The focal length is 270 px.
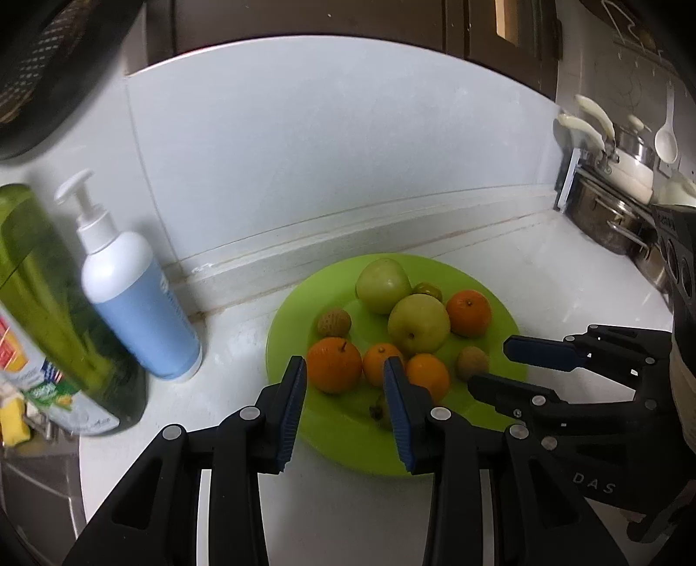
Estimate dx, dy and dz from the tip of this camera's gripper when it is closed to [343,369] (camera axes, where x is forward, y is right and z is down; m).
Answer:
(0.042, 0.000, 0.015)

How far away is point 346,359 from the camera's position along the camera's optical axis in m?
0.175

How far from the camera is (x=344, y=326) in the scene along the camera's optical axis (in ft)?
0.712

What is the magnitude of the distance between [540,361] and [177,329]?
25.7cm

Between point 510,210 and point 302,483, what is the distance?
19.04 inches

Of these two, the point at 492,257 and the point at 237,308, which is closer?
the point at 237,308

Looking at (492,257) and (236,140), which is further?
(492,257)

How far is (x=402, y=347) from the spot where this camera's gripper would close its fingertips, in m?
0.079

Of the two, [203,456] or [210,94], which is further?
[210,94]

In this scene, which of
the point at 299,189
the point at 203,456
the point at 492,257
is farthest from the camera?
the point at 492,257

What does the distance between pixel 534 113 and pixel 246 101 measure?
44.0 cm

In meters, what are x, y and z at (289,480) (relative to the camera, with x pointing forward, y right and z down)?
(0.146, -0.037, 0.125)

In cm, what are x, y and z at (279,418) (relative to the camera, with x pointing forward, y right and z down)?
(7.9, -2.1, 4.0)

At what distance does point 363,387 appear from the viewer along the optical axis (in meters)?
0.192

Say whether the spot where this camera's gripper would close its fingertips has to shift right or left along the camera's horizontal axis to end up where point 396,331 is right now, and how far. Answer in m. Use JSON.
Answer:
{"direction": "right", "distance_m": 0.039}

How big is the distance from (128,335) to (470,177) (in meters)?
0.422

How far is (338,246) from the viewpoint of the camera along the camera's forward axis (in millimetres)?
284

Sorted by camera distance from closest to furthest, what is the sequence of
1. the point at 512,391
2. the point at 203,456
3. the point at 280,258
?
the point at 203,456, the point at 512,391, the point at 280,258

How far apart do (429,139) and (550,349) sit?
0.817 ft

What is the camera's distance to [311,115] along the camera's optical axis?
7.61 inches

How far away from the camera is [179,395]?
18.9cm

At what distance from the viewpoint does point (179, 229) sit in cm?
20.5

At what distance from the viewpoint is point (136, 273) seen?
12.9 cm

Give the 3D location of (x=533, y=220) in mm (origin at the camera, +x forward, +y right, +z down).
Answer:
(410, 367, -146)

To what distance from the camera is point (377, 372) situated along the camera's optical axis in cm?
17.3

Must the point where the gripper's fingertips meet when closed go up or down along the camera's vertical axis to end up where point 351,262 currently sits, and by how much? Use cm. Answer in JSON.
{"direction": "up", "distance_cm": 6.9}

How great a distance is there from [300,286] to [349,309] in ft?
0.169
